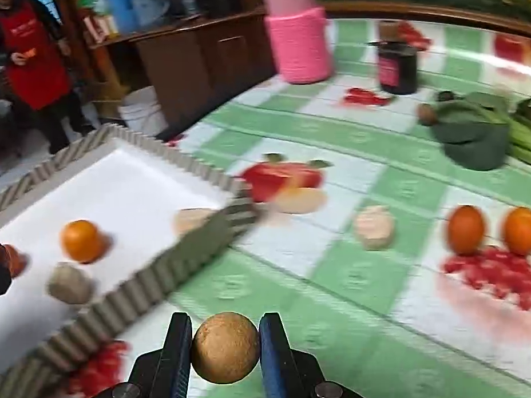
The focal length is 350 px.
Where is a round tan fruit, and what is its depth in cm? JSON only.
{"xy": [225, 346], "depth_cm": 10.7}
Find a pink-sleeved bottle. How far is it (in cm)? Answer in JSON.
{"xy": [299, 23], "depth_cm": 38.5}
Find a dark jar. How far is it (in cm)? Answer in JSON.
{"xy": [398, 66], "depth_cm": 34.8}
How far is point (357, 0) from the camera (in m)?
0.971
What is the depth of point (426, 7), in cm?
81.3
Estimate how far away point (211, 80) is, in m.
1.439
